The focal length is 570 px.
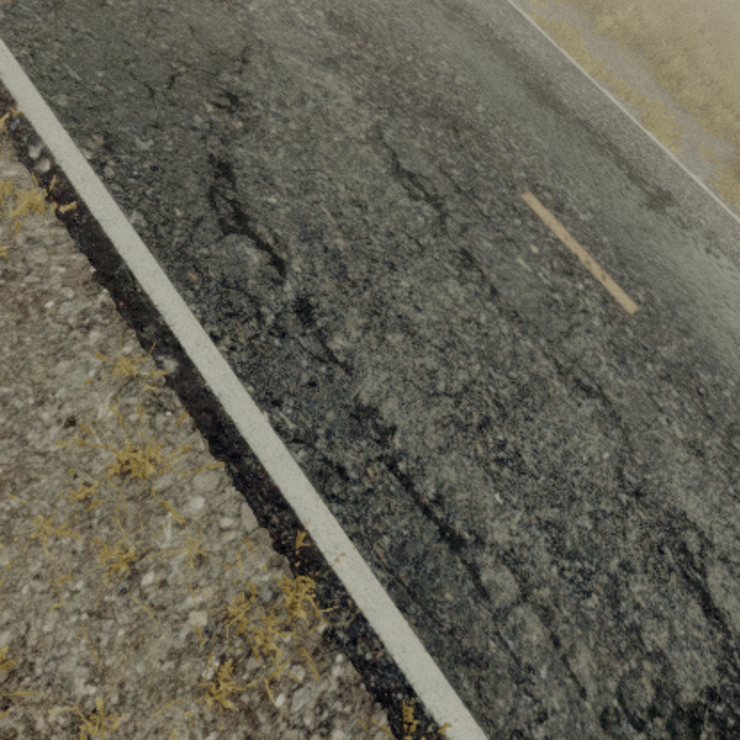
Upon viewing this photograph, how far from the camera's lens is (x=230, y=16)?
488cm

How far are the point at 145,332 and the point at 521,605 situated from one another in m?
2.77

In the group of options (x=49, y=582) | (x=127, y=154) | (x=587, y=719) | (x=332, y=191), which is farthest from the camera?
(x=332, y=191)

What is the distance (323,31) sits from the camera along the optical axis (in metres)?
5.37

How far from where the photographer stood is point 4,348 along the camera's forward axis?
314cm

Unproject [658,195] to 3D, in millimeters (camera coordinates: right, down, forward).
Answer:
(3480, -2150, 6783)

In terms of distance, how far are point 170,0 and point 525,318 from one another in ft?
13.8

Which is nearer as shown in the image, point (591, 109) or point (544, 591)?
point (544, 591)

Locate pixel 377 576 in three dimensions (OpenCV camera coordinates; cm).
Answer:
(3, 111, 335)

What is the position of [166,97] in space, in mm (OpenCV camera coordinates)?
(-1604, -2154, 4171)

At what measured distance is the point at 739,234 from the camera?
23.9ft

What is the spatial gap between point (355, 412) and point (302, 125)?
2573 millimetres

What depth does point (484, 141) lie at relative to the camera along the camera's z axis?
5.63 m

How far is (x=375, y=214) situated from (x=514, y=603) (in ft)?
9.44

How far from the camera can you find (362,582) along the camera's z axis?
3.31 metres

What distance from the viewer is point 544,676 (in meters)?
3.50

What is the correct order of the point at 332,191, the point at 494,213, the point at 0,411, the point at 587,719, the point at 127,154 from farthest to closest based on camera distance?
1. the point at 494,213
2. the point at 332,191
3. the point at 127,154
4. the point at 587,719
5. the point at 0,411

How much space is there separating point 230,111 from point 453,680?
4184mm

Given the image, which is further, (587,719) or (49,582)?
(587,719)

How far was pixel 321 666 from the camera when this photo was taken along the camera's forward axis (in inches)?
124

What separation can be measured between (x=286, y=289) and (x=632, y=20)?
9399mm

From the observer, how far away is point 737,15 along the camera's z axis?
12.0 metres

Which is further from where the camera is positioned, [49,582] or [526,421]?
[526,421]
